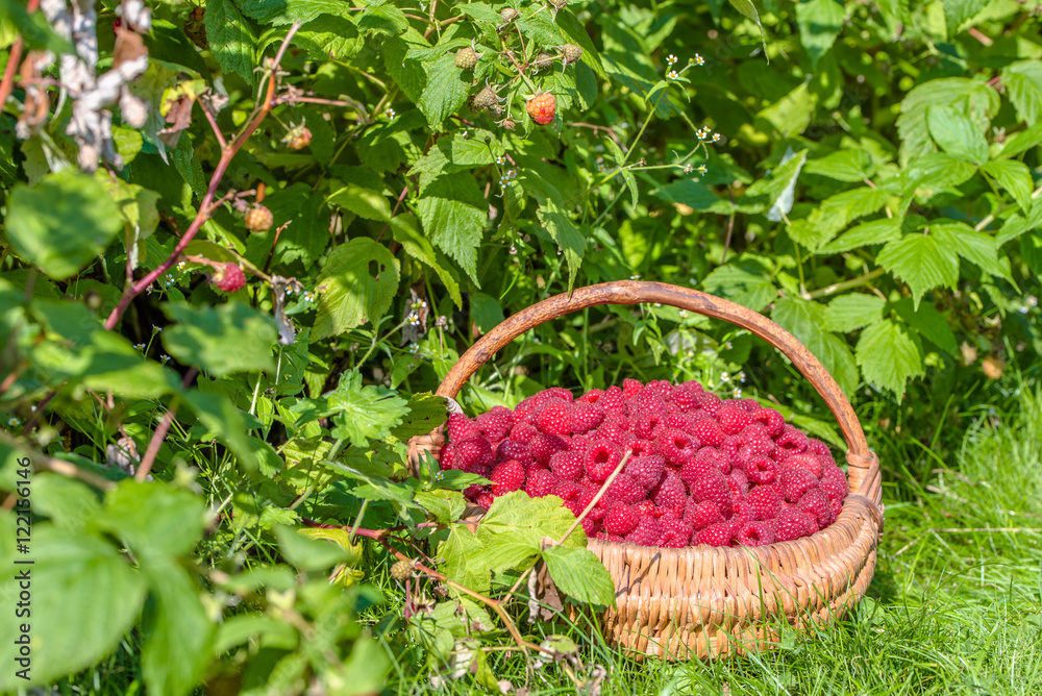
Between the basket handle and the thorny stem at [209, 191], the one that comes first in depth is the thorny stem.
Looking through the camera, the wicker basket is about 80.6 cm away.
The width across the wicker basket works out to 29.8 cm.
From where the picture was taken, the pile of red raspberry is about 88.5 cm away.
